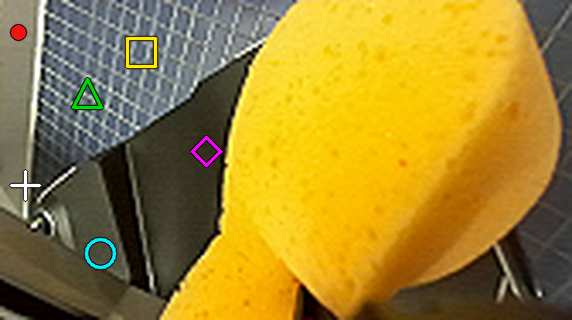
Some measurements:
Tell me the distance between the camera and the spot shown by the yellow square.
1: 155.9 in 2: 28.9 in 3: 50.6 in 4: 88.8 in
2
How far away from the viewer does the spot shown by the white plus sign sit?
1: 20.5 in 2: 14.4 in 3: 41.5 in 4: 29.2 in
3
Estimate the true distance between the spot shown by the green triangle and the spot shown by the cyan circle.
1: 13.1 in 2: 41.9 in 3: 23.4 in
3
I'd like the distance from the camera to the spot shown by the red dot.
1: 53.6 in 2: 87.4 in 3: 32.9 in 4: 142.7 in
3
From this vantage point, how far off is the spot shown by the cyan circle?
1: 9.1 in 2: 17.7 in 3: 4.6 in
2
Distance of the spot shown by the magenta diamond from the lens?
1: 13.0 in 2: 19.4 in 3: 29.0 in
1
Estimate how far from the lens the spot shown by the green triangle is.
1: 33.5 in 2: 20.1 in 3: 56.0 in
1
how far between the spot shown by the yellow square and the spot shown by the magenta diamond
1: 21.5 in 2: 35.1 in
1
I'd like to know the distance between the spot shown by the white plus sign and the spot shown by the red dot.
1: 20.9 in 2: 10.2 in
1
